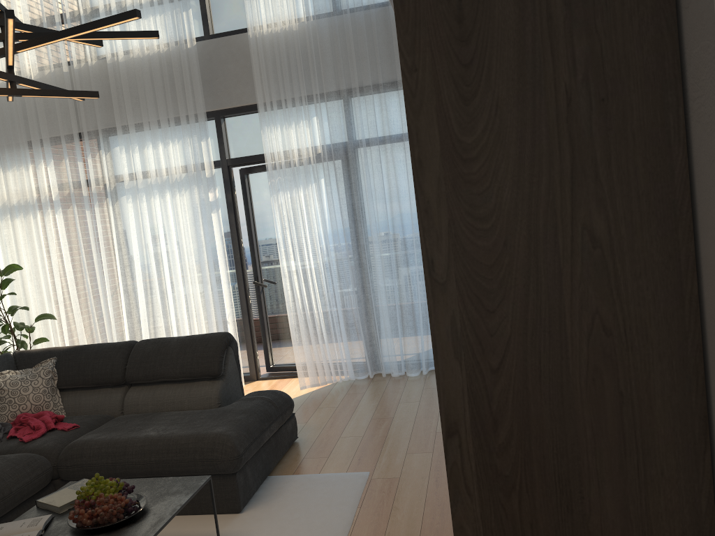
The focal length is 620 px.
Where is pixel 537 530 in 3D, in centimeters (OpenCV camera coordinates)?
(23, 34, 80)

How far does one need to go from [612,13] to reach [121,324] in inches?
223

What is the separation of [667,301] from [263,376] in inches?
213

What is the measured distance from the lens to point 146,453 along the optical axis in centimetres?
309

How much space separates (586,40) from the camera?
28.6 inches

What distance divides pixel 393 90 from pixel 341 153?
0.69m

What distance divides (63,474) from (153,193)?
292cm

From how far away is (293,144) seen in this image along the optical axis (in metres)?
5.21

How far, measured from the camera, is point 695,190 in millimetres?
727

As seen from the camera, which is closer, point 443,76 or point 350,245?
point 443,76

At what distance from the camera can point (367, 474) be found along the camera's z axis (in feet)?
11.0

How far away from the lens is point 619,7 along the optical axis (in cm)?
72

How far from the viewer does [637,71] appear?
0.72 meters

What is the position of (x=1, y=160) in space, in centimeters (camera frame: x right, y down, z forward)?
(-328, -99, 571)

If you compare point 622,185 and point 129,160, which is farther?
point 129,160

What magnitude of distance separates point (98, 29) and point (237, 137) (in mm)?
3521

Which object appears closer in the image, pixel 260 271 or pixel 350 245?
pixel 350 245

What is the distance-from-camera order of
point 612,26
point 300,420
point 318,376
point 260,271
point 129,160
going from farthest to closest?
point 260,271 → point 129,160 → point 318,376 → point 300,420 → point 612,26

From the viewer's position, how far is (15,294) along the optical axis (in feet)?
18.1

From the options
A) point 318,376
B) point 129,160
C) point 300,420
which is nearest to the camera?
point 300,420

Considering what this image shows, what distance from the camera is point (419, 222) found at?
0.78 meters

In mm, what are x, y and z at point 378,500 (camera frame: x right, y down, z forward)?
(105, 1143, 3040)

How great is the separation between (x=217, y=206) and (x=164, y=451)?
2.77 m
